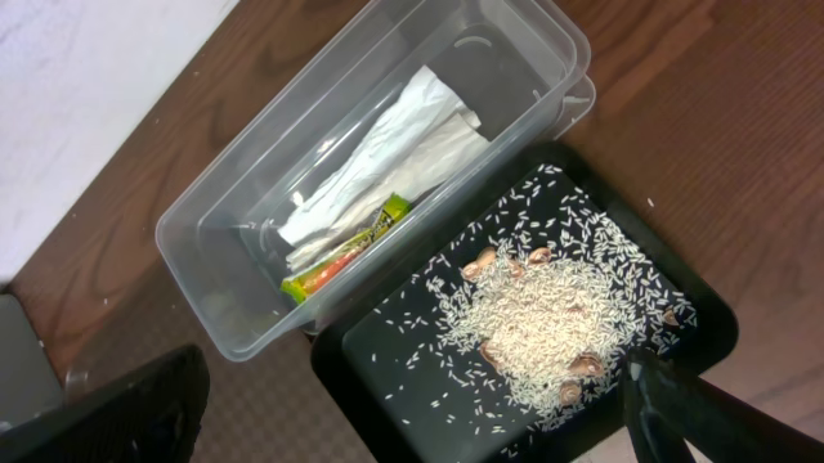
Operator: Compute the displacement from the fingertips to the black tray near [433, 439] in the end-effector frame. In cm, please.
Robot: Right by 2.0 cm, down by 23.8 cm, forward by 17.7 cm
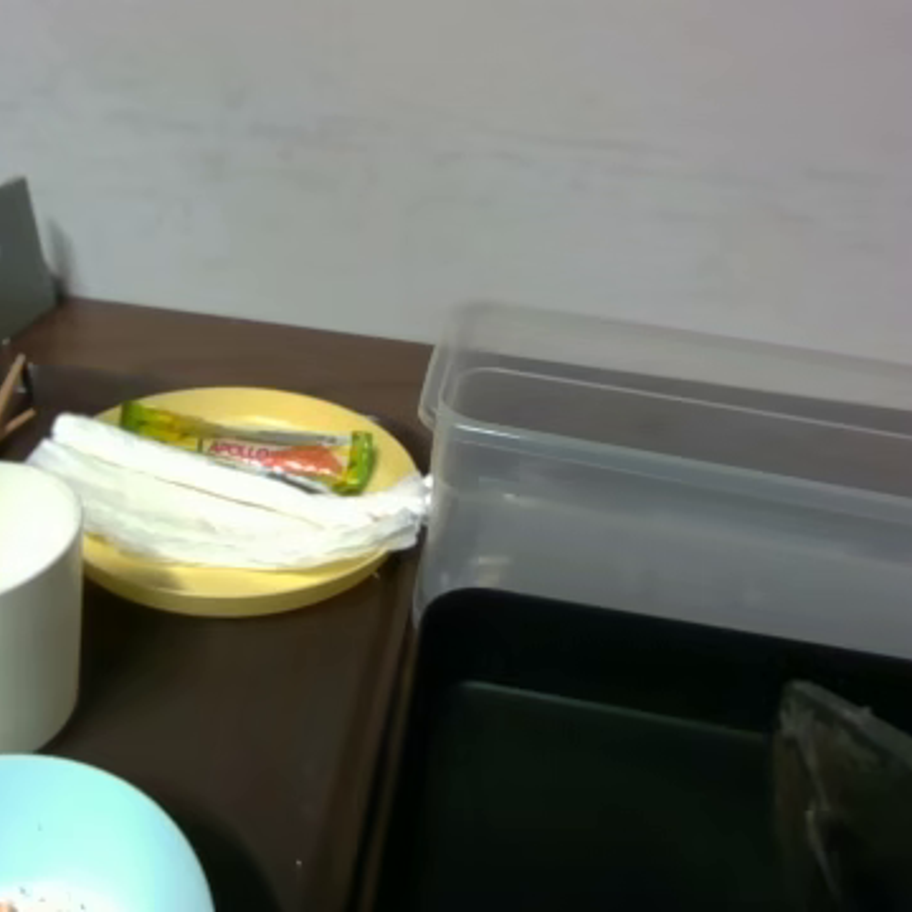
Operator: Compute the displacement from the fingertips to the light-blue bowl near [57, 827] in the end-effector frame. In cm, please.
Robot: Left by 8.3 cm, down by 12.1 cm, forward by 9.3 cm
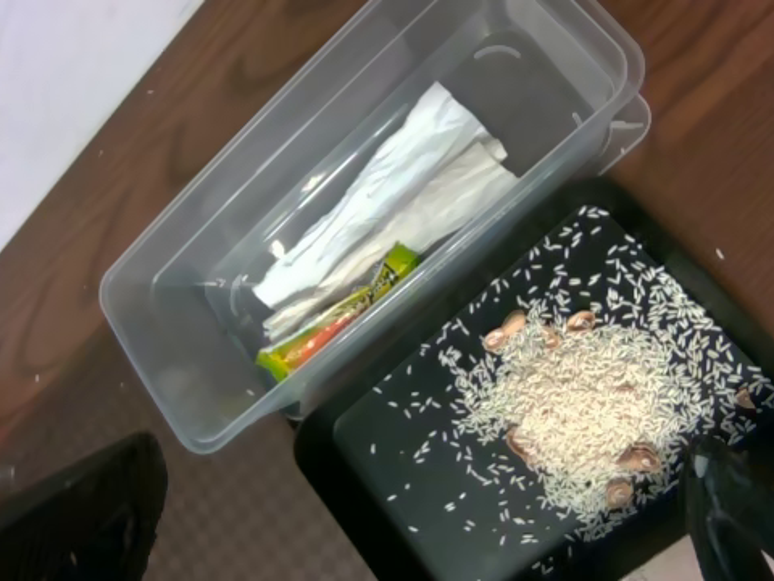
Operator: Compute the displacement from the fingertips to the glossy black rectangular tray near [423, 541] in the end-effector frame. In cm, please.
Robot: Right by 0.4 cm, down by 23.7 cm, forward by 18.3 cm
